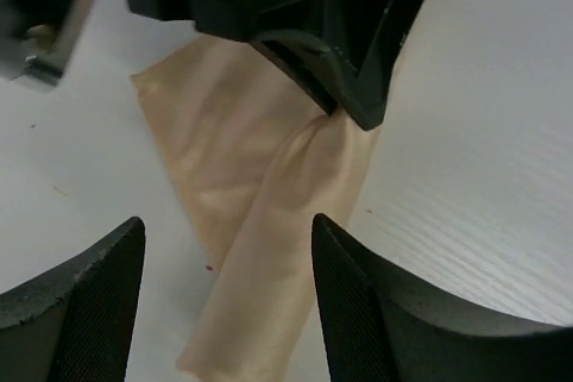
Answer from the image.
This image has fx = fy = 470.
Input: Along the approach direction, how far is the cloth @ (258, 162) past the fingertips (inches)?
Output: 3.0
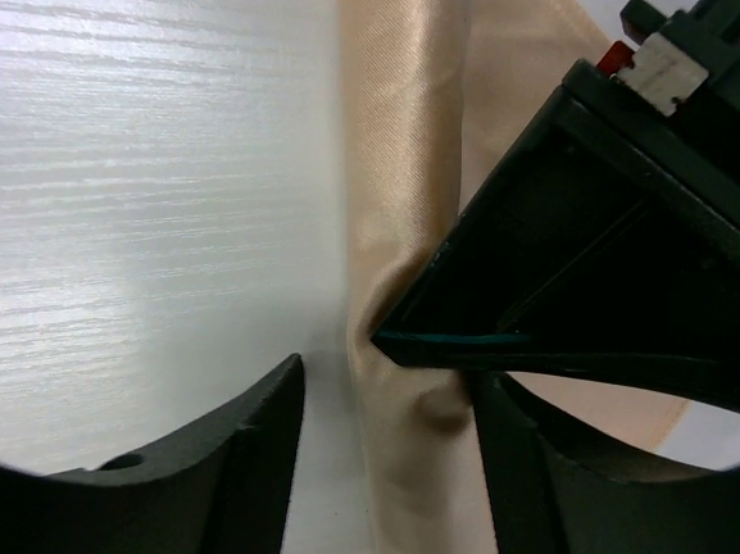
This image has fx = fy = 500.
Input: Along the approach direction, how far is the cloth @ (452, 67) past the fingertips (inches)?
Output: 2.4
